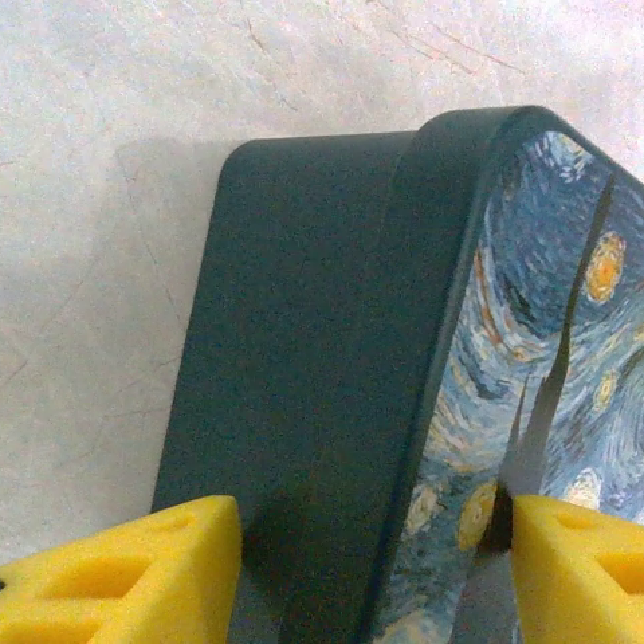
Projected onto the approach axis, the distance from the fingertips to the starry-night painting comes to 2.0 centimetres.
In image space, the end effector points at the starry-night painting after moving up.
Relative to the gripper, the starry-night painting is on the right.
